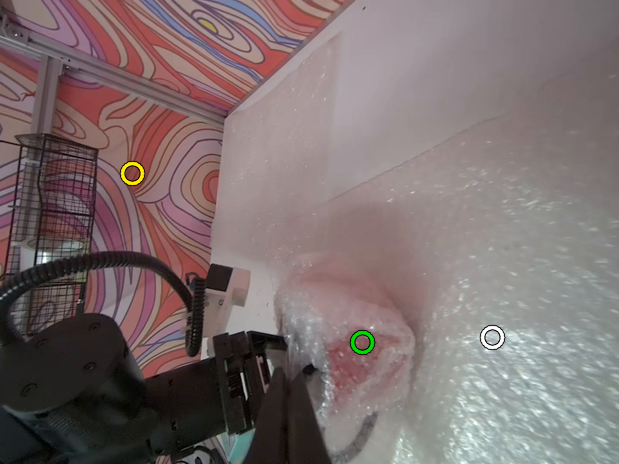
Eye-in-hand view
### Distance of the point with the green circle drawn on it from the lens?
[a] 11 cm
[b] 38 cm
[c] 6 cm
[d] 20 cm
[d] 20 cm

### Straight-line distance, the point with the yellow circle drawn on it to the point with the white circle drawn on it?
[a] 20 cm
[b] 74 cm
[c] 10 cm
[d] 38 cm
[b] 74 cm

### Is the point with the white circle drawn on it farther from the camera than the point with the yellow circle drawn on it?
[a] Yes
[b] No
[b] No

